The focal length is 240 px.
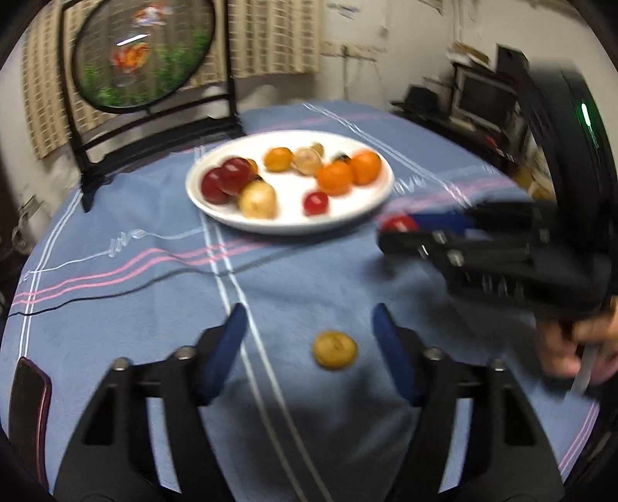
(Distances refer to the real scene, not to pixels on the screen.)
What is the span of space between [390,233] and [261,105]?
3.604ft

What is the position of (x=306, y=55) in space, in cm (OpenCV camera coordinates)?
(-0.9, -82.4, 78.6)

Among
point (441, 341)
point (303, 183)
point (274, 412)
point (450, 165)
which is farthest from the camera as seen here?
point (450, 165)

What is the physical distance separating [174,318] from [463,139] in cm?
121.8

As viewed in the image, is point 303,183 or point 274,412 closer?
point 274,412

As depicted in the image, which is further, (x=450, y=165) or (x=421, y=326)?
(x=450, y=165)

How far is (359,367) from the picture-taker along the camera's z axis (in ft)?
0.465

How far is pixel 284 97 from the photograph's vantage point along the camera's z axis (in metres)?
0.989

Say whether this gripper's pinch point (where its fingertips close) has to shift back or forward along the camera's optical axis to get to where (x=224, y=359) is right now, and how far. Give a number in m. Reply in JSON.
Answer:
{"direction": "back", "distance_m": 0.051}

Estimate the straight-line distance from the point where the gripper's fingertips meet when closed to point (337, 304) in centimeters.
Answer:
5.3

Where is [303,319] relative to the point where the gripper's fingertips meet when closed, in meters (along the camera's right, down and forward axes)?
(-0.004, 0.019, 0.037)

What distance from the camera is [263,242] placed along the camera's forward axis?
8.71 inches

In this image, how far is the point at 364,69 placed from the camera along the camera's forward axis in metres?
1.011

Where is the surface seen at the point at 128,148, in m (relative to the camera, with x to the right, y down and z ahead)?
(-0.357, -0.191, 0.339)

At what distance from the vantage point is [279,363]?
14.4 centimetres

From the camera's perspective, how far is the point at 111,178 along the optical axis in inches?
13.93

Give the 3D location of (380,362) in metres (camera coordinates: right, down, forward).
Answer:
(0.049, 0.080, 0.143)

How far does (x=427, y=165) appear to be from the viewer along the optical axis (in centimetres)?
33.8

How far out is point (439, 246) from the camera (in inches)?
4.31

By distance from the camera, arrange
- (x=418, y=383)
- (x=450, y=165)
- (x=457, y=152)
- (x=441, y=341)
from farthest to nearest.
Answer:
(x=457, y=152), (x=450, y=165), (x=441, y=341), (x=418, y=383)

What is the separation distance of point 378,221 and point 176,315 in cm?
21.4

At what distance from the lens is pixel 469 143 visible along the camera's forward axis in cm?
83.4

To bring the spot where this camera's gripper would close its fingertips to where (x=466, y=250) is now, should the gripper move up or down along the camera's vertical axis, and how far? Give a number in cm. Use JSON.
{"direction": "up", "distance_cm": 3.2}

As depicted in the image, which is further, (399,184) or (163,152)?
(163,152)

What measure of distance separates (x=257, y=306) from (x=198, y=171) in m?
0.205

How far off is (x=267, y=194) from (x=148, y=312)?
154mm

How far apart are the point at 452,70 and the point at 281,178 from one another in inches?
66.06
